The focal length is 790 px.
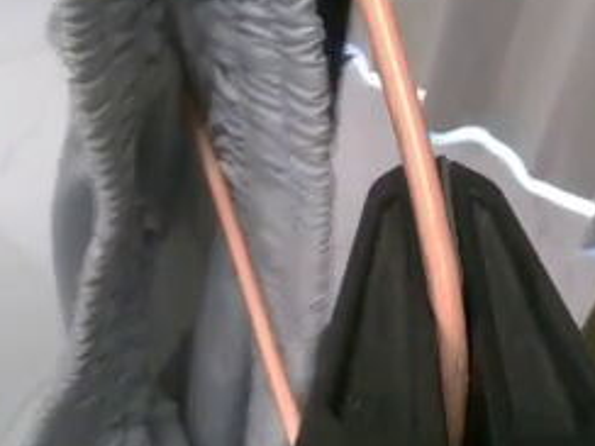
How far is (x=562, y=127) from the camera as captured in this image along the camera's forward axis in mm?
1433

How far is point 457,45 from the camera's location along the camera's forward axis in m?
1.478

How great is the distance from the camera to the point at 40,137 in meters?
1.537

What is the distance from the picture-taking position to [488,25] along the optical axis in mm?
1434

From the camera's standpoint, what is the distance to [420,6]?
1.508 m

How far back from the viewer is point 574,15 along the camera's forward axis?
1.306 metres
